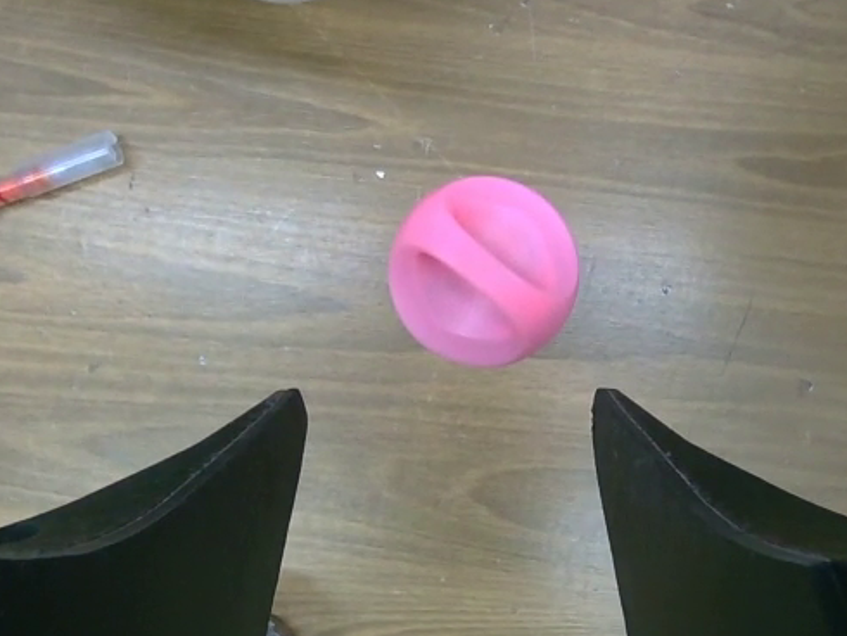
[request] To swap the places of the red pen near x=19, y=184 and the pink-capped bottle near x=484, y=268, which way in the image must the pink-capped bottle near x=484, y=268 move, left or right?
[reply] Left
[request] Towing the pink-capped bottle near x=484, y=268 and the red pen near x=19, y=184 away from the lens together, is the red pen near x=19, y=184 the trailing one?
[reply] No
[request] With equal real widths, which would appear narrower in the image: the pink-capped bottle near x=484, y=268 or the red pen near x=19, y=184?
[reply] The red pen
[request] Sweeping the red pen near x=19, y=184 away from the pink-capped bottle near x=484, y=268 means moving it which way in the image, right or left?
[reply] Left
